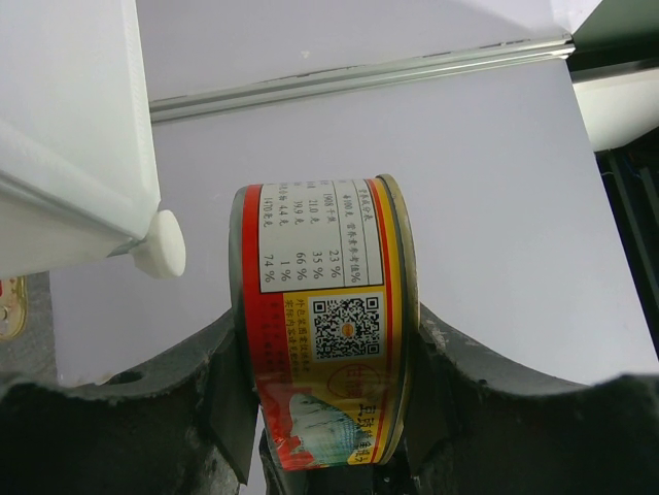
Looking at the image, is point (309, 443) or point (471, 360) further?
point (309, 443)

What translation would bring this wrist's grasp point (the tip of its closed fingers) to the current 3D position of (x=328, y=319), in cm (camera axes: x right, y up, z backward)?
(0.1, 0.3, 5.7)

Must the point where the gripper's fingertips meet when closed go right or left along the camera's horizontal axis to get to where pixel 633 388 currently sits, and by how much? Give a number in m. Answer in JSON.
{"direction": "right", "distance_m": 0.030}

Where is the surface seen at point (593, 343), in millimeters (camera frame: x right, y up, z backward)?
(422, -158, -650)

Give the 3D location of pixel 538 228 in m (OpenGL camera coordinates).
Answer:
(0.345, 0.032, -0.682)

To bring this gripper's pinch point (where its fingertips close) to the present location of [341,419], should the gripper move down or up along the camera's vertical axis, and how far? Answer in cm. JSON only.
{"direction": "down", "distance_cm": 2.5}

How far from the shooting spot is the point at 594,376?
640mm

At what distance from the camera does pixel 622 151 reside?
2.096 metres

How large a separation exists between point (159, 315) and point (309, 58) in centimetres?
49.1

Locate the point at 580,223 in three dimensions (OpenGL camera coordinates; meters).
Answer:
(0.422, 0.041, -0.687)

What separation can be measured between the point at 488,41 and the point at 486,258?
39.6 cm

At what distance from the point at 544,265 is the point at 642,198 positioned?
6.149 ft

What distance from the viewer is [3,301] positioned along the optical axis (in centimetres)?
44.5

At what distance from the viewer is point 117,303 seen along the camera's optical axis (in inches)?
24.89

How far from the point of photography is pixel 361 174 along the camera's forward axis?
689 mm

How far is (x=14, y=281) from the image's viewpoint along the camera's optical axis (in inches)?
18.53

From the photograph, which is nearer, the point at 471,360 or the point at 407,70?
the point at 471,360

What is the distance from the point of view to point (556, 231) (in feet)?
2.239

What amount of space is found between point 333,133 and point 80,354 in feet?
1.746

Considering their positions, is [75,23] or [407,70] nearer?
[75,23]

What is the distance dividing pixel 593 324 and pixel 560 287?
79mm

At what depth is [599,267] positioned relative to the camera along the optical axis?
67.4 cm

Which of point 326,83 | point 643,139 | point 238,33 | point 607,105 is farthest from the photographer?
point 643,139

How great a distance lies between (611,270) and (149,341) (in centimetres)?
76.8

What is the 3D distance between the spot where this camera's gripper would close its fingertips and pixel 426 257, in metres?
0.539

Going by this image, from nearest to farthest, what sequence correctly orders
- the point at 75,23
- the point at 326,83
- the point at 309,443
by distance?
1. the point at 309,443
2. the point at 75,23
3. the point at 326,83

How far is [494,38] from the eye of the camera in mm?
723
